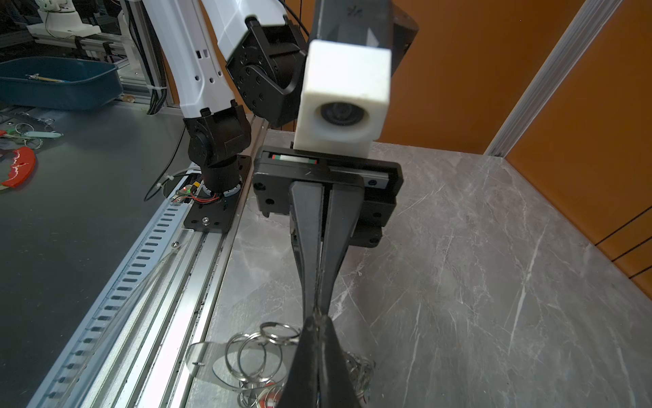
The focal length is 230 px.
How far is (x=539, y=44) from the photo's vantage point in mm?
574

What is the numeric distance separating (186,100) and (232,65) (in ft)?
0.401

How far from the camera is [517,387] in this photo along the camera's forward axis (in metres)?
0.271

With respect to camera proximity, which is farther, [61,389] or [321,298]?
[61,389]

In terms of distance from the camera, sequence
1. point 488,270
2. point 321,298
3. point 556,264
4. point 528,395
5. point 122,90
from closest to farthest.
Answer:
point 321,298, point 528,395, point 488,270, point 556,264, point 122,90

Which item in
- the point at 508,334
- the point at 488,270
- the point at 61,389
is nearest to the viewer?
the point at 61,389

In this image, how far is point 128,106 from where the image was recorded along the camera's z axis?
1.962 ft

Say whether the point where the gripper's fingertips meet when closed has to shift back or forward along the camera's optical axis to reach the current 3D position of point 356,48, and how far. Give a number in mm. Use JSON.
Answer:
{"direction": "back", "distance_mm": 17}

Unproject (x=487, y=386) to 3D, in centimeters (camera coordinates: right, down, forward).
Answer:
(19.8, 20.7, 26.7)

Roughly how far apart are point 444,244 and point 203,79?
0.454 m

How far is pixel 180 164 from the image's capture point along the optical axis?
1.541 feet

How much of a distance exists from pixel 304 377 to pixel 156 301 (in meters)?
0.303

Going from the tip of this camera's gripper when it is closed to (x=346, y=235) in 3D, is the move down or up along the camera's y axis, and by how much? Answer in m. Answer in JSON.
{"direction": "up", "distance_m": 0.030}

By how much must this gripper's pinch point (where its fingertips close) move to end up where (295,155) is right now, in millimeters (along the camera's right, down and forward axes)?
(-14, -77, 62)

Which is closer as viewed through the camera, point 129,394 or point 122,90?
point 129,394

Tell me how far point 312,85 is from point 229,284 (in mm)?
296

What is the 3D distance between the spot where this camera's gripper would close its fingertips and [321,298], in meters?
0.024

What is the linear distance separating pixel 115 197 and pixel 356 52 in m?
0.472

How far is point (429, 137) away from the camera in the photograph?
0.726 metres

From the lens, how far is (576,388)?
0.916ft

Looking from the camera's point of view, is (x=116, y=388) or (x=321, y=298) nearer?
(x=321, y=298)

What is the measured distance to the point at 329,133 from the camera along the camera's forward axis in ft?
0.387

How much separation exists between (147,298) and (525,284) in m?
0.563

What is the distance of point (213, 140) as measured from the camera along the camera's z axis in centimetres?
32.0

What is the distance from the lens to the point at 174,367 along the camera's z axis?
24.1cm

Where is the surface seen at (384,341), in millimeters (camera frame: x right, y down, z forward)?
(84, 169, 286)

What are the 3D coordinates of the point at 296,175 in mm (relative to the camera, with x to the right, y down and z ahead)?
(-13, -13, 144)
